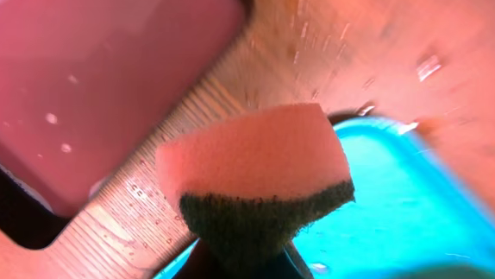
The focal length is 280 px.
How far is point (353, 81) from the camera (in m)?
0.210
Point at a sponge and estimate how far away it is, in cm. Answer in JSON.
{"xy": [253, 174], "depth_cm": 6.8}
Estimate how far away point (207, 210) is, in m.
0.068
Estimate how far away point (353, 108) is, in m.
0.214
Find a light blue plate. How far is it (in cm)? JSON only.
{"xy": [418, 231], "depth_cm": 22.1}
